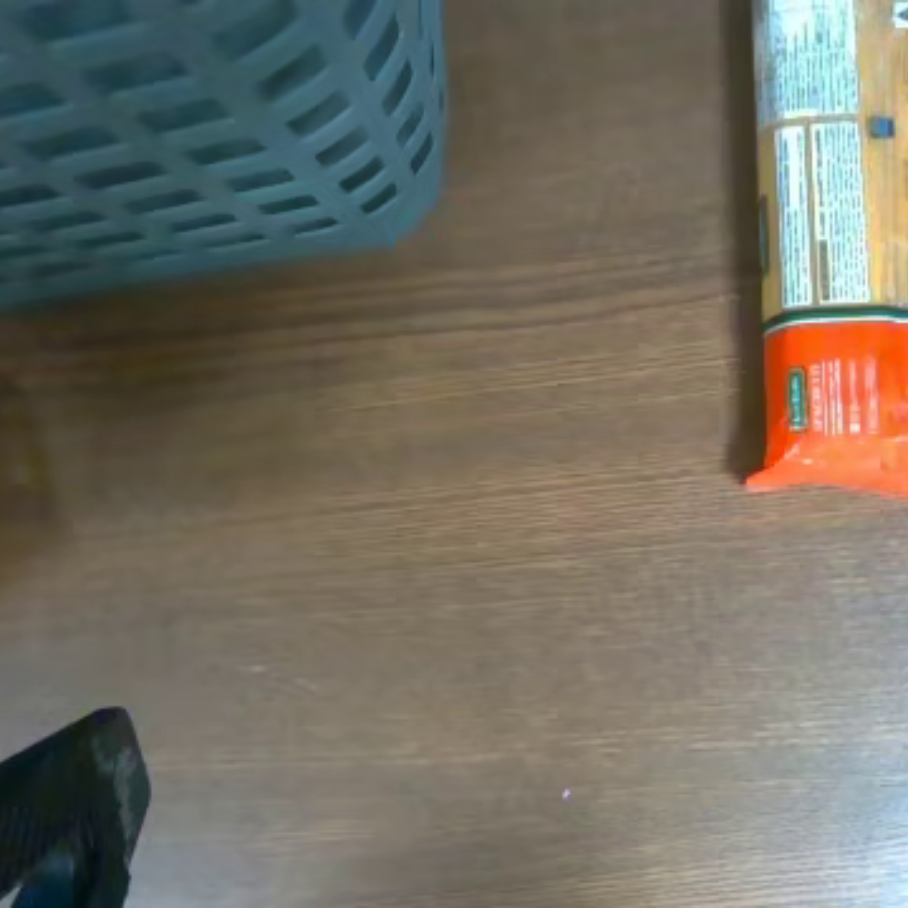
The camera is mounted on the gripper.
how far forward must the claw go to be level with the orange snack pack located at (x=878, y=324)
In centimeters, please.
22.7 cm.
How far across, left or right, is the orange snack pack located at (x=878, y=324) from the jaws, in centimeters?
12.2 cm to the right.
